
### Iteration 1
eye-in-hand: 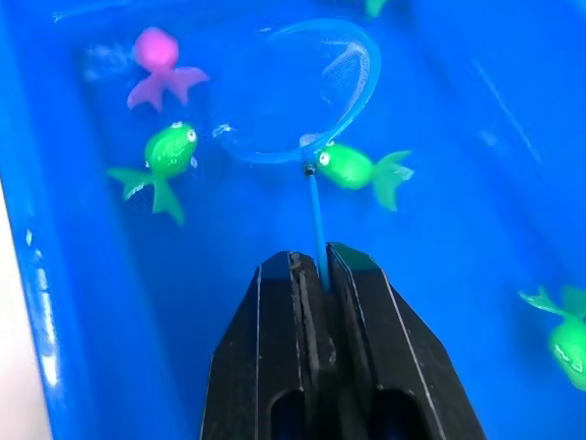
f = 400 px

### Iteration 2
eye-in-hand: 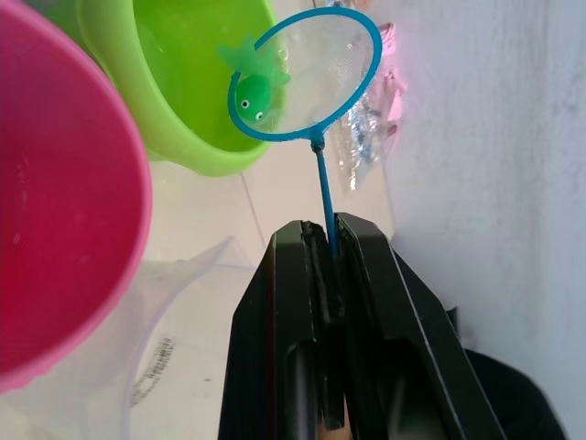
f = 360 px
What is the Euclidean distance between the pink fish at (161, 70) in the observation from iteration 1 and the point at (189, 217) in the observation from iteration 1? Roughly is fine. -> 7 centimetres
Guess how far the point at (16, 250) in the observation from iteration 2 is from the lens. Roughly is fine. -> 15 centimetres
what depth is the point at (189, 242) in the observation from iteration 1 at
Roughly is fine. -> 15 centimetres
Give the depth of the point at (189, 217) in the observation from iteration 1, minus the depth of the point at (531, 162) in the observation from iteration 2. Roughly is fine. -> -45 centimetres
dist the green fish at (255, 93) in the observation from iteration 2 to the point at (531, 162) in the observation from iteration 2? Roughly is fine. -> 60 centimetres
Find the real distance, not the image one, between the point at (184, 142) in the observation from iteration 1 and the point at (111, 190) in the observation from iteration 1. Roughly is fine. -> 3 centimetres
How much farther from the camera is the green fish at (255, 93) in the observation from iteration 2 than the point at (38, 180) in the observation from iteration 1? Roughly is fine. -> 7 centimetres
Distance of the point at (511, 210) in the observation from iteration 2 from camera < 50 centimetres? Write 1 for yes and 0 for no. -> 0
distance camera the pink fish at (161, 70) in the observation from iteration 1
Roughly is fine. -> 17 centimetres
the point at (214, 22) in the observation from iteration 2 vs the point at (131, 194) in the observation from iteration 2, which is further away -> the point at (214, 22) in the observation from iteration 2
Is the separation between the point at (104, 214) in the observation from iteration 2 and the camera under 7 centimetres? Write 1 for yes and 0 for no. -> 0
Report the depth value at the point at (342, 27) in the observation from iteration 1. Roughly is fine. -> 18 centimetres
